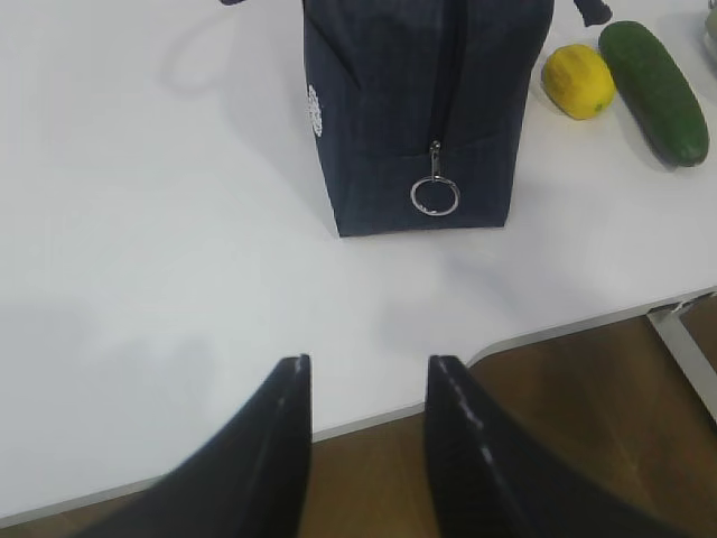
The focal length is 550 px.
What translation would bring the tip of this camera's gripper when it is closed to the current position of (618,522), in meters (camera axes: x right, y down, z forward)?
(0.027, -0.005, -0.057)

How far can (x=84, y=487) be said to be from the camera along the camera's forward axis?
1.022ft

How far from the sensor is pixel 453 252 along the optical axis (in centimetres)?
40.2

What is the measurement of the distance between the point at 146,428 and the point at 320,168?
9.14 inches

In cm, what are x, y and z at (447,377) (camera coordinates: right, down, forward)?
(1.7, 2.4, 10.4)

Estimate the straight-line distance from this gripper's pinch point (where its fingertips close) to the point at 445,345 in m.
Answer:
0.247

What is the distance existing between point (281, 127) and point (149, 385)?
242mm

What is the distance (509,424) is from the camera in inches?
3.49

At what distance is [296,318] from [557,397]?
928 millimetres

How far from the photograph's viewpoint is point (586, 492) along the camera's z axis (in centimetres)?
7.0

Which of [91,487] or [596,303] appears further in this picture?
[596,303]

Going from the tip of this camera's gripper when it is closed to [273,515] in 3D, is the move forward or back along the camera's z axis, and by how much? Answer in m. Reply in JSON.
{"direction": "back", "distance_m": 0.042}

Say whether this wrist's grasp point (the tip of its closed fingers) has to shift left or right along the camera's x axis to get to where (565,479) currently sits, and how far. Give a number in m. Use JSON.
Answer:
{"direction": "right", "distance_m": 0.025}

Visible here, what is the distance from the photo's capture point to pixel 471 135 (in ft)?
1.095

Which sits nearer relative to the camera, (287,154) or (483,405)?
(483,405)

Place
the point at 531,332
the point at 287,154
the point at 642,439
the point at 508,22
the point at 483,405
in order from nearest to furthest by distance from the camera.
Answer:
the point at 483,405, the point at 508,22, the point at 531,332, the point at 287,154, the point at 642,439

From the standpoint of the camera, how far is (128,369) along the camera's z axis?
352mm

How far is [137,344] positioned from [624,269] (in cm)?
33.8

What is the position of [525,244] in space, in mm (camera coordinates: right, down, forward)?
(123, -5, 407)

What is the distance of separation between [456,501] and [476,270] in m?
0.312

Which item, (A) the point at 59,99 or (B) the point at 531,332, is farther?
(A) the point at 59,99

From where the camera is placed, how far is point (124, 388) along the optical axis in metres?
0.345

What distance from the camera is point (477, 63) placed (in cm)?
29.6

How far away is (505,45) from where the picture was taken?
0.296 meters

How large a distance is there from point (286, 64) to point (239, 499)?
51.0cm

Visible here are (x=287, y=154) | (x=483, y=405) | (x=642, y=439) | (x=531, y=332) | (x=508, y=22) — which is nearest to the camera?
(x=483, y=405)

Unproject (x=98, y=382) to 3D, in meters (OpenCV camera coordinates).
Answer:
(-0.163, 0.082, 0.347)
